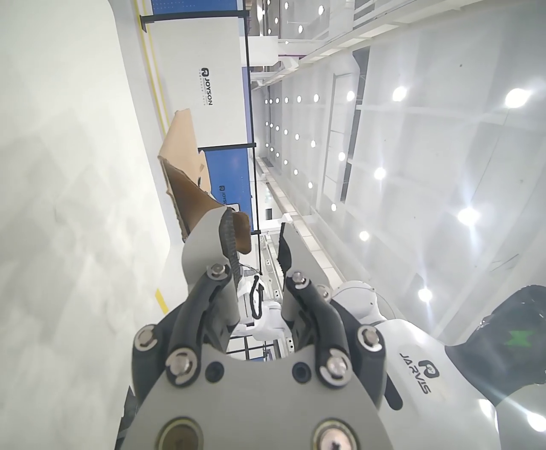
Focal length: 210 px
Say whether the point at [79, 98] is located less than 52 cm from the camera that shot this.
Yes.
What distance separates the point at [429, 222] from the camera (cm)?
Around 377.1 cm.
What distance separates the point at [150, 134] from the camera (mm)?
The camera is 2221 mm from the point at [150, 134].
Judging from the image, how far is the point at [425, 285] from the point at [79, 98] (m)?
5.309 m or so.
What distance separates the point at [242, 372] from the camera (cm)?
I'd say 5.7 cm.
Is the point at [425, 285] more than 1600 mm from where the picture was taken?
Yes.
